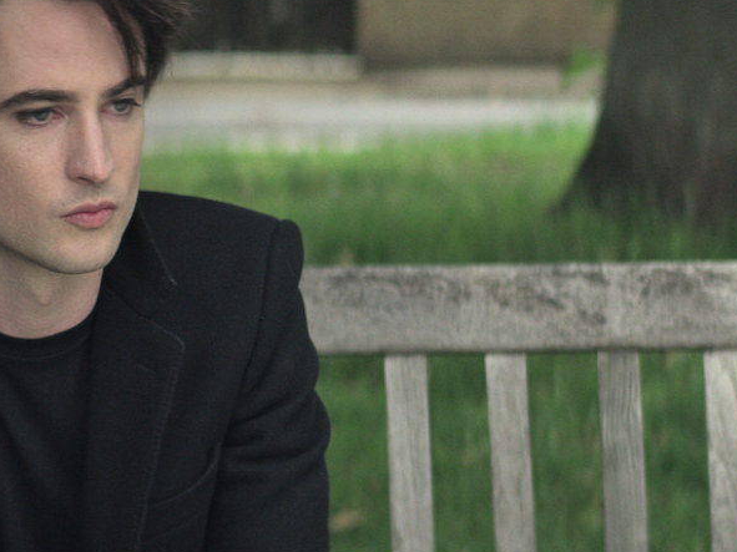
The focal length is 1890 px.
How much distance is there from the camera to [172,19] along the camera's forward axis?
225 cm

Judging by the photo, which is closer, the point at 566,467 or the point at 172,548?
the point at 172,548

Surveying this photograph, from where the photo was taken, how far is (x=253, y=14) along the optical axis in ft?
70.6

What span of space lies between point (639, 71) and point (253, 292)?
15.0 feet

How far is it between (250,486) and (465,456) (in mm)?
2332

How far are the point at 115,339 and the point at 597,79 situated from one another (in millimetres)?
17006

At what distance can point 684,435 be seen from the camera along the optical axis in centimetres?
473

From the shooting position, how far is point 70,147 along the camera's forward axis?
2.18m

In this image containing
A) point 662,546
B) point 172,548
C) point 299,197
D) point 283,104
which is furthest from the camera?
point 283,104

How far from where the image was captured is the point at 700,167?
6.51 m

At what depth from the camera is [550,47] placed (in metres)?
20.2

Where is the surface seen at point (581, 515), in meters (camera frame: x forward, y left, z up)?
(4.32, -0.49, -0.55)

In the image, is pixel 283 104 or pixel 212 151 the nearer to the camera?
pixel 212 151

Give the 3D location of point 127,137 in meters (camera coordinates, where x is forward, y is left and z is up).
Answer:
(2.23, 0.28, 0.16)

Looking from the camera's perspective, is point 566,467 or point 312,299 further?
point 566,467

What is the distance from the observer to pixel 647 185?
659 centimetres

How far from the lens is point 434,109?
16415 mm

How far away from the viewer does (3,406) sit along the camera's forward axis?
2.28m

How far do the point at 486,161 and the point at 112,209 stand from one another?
7028 mm

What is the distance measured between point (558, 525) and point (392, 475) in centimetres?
132

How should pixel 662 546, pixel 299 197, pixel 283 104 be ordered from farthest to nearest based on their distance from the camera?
pixel 283 104
pixel 299 197
pixel 662 546

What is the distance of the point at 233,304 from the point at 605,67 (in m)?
4.91

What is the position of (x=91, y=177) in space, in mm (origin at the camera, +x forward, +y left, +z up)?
(2173, 312, 111)
